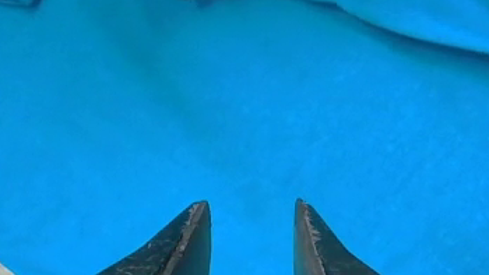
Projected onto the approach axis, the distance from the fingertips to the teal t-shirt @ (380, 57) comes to 17.2 cm.
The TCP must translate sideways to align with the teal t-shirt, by 7.0 cm to the right.
